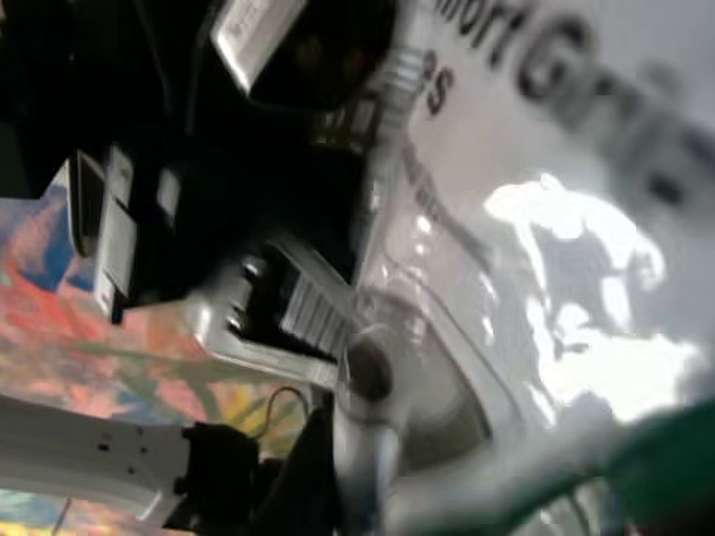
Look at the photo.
**Is the spot at (115, 297) in excess of 0.2 metres from the lens? (Y/N)**
N

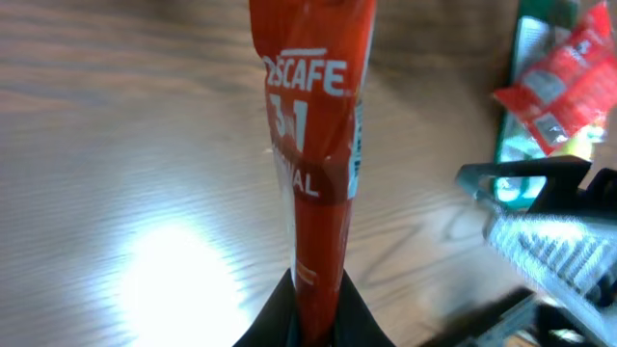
**Is the spot at (302, 278) in excess of 0.03 metres from the lens? (Y/N)**
Y

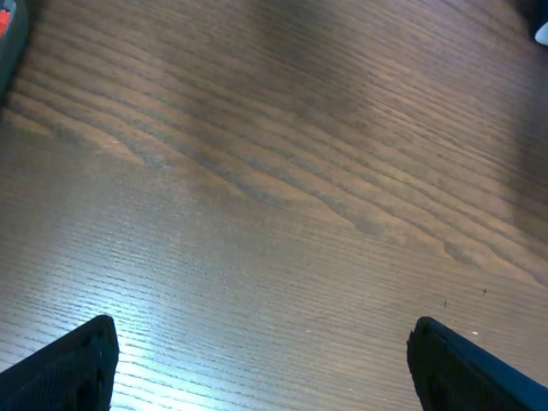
**Is the spot at (201, 357) in excess of 0.4 metres from the lens? (Y/N)**
N

